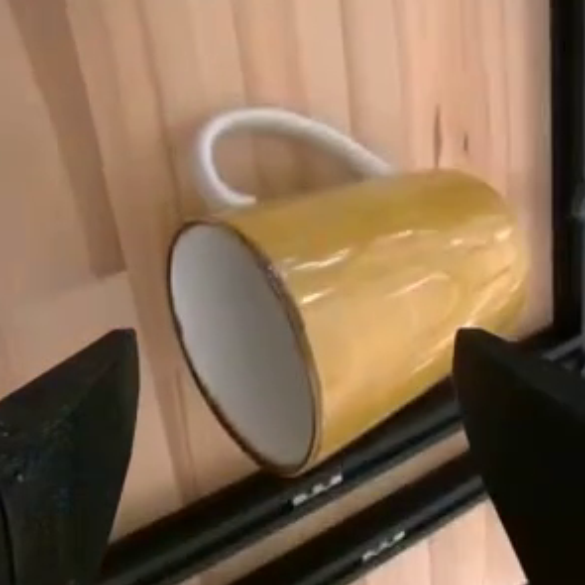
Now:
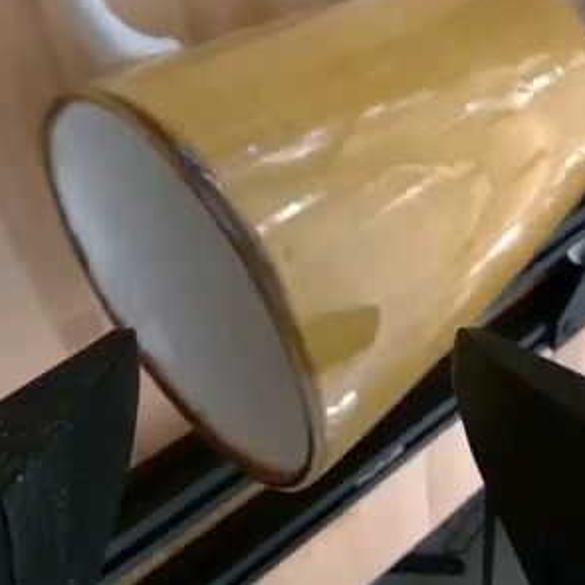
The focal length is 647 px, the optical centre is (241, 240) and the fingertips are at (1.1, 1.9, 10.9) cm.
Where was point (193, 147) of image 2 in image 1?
[263, 251]
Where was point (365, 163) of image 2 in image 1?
[364, 273]
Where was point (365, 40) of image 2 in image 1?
[370, 202]
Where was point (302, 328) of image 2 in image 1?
[316, 362]
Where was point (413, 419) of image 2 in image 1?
[414, 507]
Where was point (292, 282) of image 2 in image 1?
[311, 337]
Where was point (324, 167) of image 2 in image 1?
[337, 273]
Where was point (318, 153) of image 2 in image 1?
[335, 264]
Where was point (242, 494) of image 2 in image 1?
[285, 532]
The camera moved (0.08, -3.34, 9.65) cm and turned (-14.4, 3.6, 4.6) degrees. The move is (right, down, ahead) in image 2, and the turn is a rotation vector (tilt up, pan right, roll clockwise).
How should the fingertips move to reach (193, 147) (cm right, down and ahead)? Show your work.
Same point in image 1: (263, 251)
Lens distortion: small
Without the rotation = (263, 251) rotated by (14.4, -3.6, -4.6) degrees = (216, 85)
Parallax in y = 85 - 147 = -62 px
Pixels from centre = 85 - 240 = -155 px
Depth = (focal length * move down - pixels from centre * move ahead) / parallax = (647 * (-3.34) - (-155) * 9.65) / (-62) = (-2160.98 - (-1495.75)) / (-62) = -665.23 / (-62) = 10.7 cm
Right of the camera = (x - centre x) * depth / focal length = (193 - 241) * 10.7 / 647 = -0.8 cm
Down from the camera = (y - centre y) * depth / focal length = (147 - 240) * 10.7 / 647 = -1.5 cm
Offset = (right, down, depth) - fingertips = (-0.8, -1.5, 10.7) - (1.1, 1.9, 10.9) = (-1.9, -3.4, -0.2) cm
Between the fingers? no
